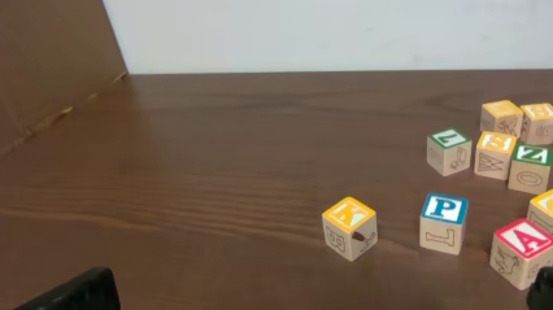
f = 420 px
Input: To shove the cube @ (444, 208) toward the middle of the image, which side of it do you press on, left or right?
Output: right
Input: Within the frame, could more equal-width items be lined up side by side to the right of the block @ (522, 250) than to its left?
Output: no
